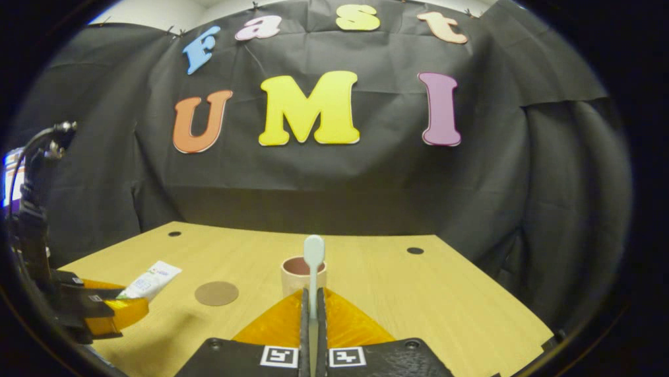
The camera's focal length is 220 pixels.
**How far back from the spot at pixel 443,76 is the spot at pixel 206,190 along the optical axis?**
Approx. 4.6 in.

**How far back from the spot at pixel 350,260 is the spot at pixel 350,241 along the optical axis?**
Approx. 5.4 in.

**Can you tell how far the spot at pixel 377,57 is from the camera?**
Approx. 25.4 in.

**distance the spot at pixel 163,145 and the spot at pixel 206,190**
Approx. 12.9 in.

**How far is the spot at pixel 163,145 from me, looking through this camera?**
Approx. 26.2 in.

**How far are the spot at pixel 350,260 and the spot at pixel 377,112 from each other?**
Approx. 20.8 in.

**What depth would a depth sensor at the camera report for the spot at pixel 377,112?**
Approx. 25.8 in.

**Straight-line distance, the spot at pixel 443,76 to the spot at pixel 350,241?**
Approx. 29.0 in.

